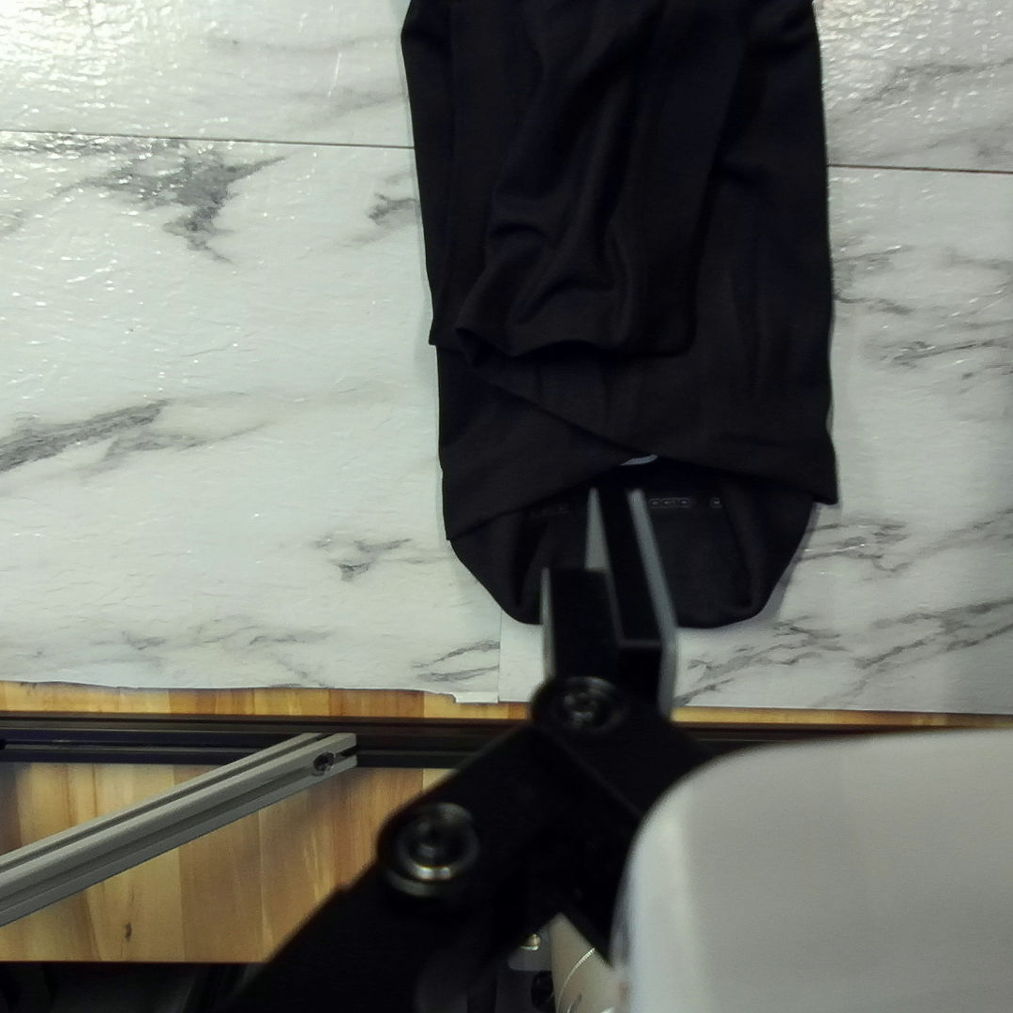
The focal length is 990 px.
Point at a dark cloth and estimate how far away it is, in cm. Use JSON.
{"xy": [616, 113], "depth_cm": 41.4}
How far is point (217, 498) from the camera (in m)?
0.493
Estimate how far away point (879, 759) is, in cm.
7.8
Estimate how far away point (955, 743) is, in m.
0.079
